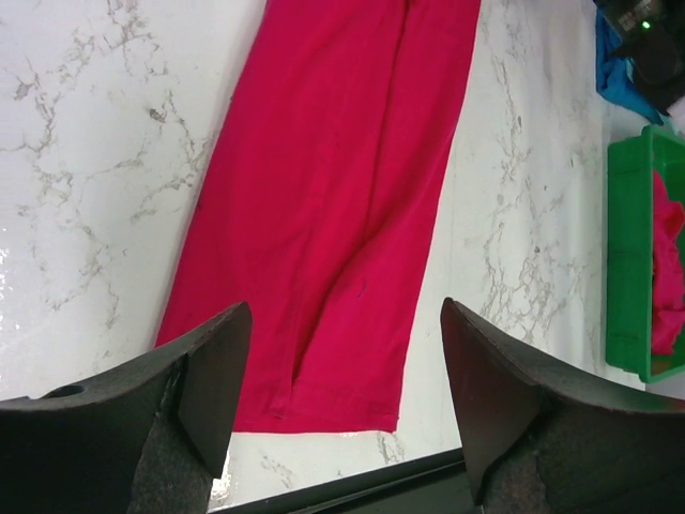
Input: What's the straight distance from the point at (470, 469) over to the point at (230, 213), in cm?
Output: 24.2 cm
Input: Tell me the distance between the camera and the point at (470, 469). (Unit: cm)
Output: 11.5 cm
Input: Measure the point at (422, 91) to the point at (309, 181), straight line. (Unit: cm)
Output: 15.7 cm
Input: Camera-to-point at (597, 167) range, in cm?
Output: 62.7 cm
